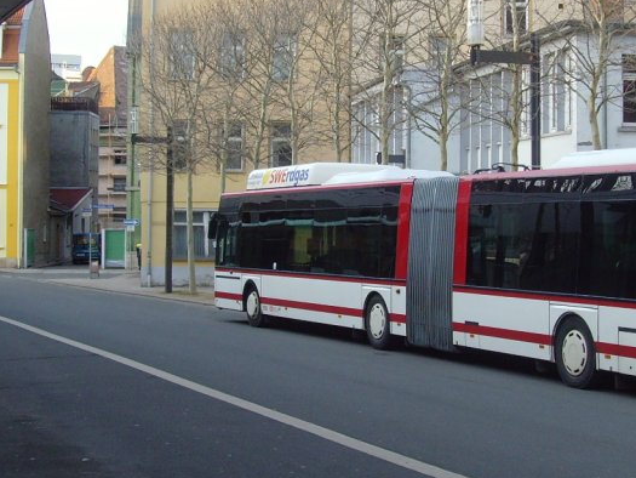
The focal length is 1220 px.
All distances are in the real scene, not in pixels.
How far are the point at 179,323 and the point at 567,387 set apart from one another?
13013 mm

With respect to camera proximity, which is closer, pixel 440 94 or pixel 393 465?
pixel 393 465

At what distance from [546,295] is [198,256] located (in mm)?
38080

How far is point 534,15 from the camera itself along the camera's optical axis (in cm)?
2891

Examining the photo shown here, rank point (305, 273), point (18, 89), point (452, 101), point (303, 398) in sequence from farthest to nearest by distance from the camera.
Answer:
point (18, 89)
point (452, 101)
point (305, 273)
point (303, 398)

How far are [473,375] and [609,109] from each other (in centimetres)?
1591

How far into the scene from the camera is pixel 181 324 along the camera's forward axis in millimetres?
27038

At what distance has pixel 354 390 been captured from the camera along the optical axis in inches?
602

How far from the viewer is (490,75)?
28.4m

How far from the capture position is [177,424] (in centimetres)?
1224

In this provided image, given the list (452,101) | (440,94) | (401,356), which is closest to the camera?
(401,356)

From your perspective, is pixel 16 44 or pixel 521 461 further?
pixel 16 44

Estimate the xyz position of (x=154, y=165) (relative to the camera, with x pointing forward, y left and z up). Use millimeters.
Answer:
(44105, 5902, 2649)

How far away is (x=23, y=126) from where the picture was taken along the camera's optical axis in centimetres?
6875

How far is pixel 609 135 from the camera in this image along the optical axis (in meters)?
31.5

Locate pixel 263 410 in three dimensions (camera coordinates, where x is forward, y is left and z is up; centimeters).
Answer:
(1327, 59, -186)

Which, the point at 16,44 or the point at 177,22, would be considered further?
the point at 16,44

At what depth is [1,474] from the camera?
31.6 ft

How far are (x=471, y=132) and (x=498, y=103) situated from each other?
18.5 ft

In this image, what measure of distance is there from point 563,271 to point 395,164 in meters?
16.1

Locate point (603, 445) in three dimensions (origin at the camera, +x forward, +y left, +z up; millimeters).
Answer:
(11206, -2644, -1909)

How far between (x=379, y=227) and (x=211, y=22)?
20.1 m

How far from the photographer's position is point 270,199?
26839mm
